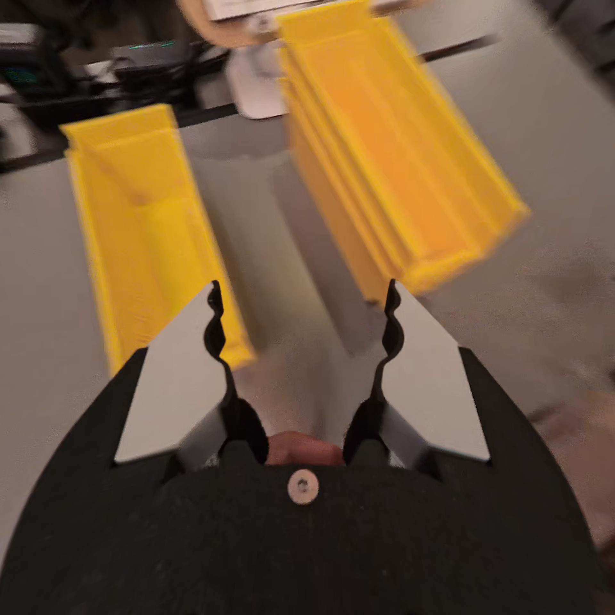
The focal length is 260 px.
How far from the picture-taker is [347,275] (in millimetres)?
352

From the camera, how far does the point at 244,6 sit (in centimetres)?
27.3

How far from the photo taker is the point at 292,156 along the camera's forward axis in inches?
15.75

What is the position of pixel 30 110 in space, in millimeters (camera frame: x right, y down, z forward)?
(-398, -283, 370)

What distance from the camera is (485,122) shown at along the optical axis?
17.22 inches

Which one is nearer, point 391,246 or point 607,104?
point 391,246

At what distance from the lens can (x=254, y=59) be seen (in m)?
0.443

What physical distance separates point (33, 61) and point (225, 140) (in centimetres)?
24.1

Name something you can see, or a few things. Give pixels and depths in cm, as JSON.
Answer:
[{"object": "single yellow bin", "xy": [146, 233], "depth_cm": 35.0}, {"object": "grey table", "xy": [273, 259], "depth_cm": 35.2}]

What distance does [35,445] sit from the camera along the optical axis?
27.6 centimetres

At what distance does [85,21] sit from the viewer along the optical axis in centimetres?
134.0

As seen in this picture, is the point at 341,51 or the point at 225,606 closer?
the point at 225,606

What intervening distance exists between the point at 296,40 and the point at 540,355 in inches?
18.50

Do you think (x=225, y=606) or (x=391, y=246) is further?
(x=391, y=246)

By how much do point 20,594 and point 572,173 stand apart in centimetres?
66.1

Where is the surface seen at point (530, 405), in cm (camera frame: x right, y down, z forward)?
(27.5, 12.0, 31.8)

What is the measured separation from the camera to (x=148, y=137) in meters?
0.303

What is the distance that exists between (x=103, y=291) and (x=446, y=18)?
2.504 feet
